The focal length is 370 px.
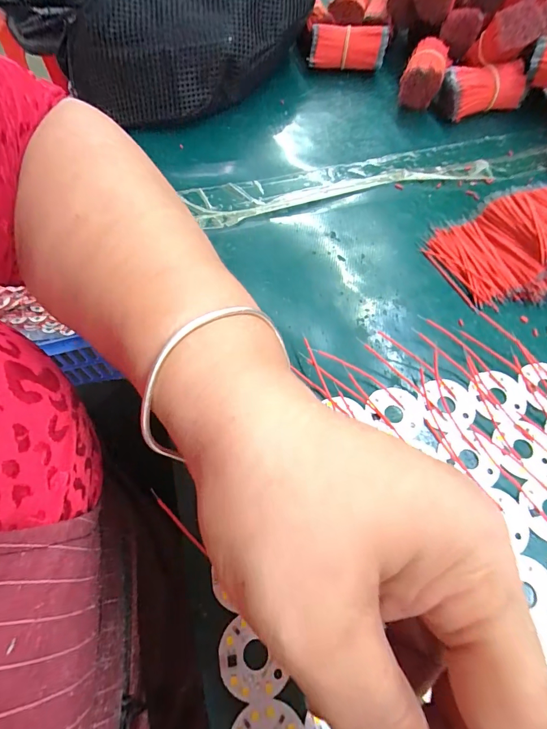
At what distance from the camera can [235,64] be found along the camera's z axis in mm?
332

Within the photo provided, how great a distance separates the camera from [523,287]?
0.243m

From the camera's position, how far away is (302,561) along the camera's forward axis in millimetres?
85

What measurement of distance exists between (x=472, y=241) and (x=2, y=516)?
1.011 feet

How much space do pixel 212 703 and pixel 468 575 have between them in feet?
0.439

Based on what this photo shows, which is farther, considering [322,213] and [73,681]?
[322,213]

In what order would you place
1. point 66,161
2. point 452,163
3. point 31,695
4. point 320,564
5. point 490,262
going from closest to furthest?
point 320,564
point 31,695
point 66,161
point 490,262
point 452,163

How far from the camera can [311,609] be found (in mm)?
83

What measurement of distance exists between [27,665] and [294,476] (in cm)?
12.6

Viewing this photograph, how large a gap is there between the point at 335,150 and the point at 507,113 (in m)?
0.171

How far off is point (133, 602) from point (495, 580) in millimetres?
224

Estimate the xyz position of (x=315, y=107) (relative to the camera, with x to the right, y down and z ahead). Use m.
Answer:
(0.040, -0.244, 0.352)

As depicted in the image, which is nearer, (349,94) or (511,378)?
(511,378)

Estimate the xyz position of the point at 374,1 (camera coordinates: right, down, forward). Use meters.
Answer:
(0.105, -0.374, 0.381)

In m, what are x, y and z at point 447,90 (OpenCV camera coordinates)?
(0.154, -0.243, 0.328)

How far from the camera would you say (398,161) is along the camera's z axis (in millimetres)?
312

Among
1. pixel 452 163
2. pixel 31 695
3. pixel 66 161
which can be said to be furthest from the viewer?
pixel 452 163

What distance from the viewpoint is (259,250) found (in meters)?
0.261

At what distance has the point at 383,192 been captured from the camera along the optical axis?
29.5 cm

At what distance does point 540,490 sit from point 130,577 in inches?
9.49

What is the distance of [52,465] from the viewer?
0.550 ft

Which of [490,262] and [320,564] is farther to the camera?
[490,262]

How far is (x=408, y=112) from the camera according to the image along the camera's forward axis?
0.356 meters
